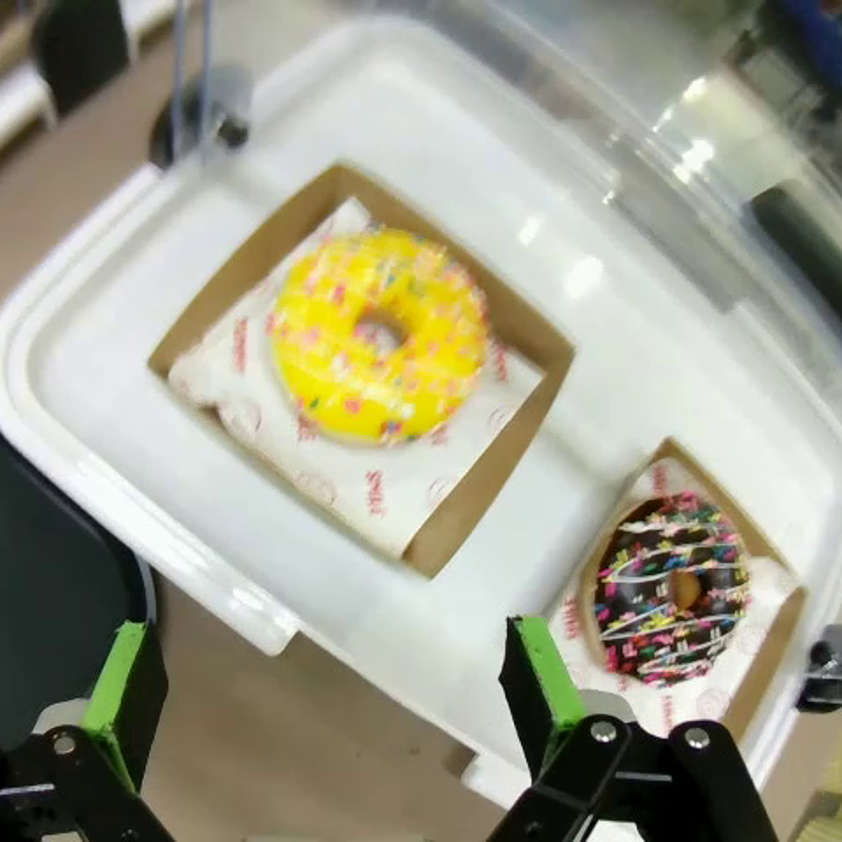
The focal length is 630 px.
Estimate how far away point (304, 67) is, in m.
0.29
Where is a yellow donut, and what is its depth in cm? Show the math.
Position in the image: (367, 393)
Edges: (274, 352), (484, 323)
Size in pixels = √((484 − 274)² + (352 − 323)²) = 212 px
Physical size ≈ 9.0 cm
Depth = focal length × physical size ÷ size in pixels = 630 × 9.0 ÷ 212 = 26.7 cm
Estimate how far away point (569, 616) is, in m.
0.28
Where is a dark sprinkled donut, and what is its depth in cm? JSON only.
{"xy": [672, 577], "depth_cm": 26.8}
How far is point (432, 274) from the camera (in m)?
0.27
